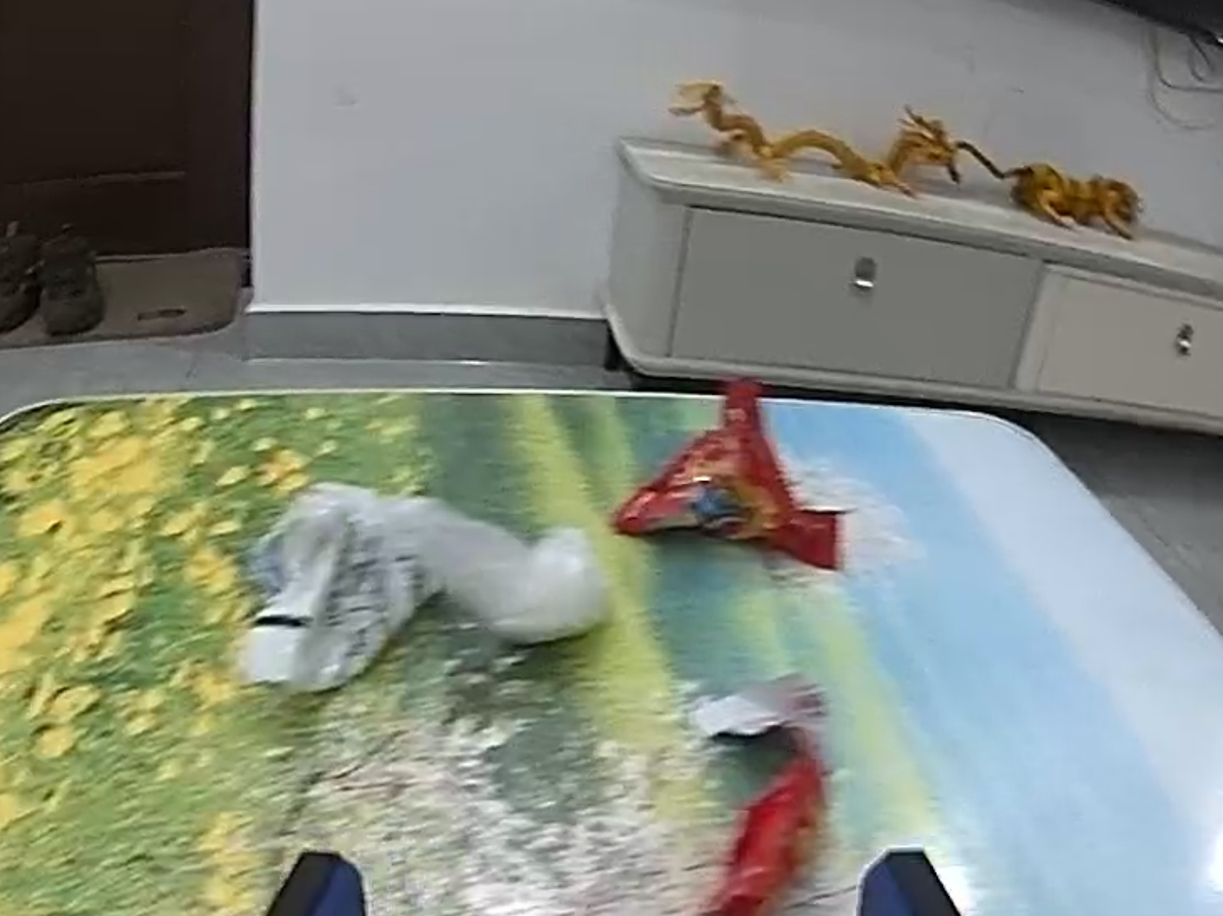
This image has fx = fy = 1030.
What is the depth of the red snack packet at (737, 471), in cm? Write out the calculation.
True span ≈ 6.4 cm
Edge pixels: (726, 537), (753, 384)
Span in the image = √((753 − 726)² + (537 − 384)²) = 155 px
Depth = focal length × true span ÷ span in the image = 1030 × 6.4 ÷ 155 = 42.5 cm
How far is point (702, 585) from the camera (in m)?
0.408
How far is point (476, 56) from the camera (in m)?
1.448
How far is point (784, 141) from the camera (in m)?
1.450
